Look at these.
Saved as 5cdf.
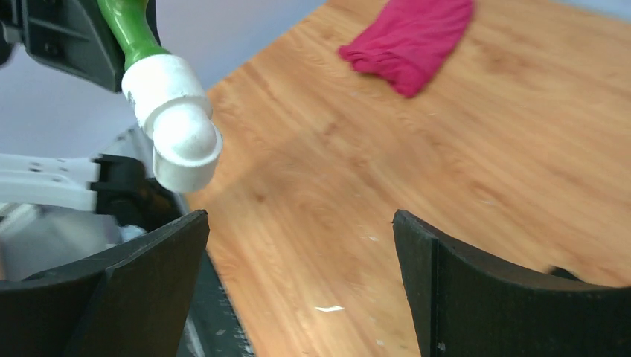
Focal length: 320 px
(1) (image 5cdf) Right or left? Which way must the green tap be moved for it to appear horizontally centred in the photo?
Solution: right
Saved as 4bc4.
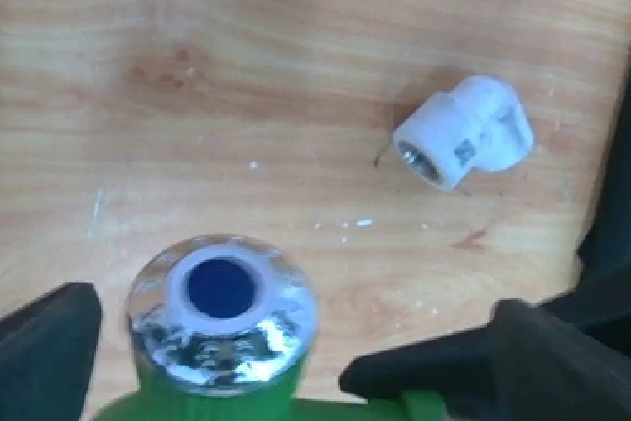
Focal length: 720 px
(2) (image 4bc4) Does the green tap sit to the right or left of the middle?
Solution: left
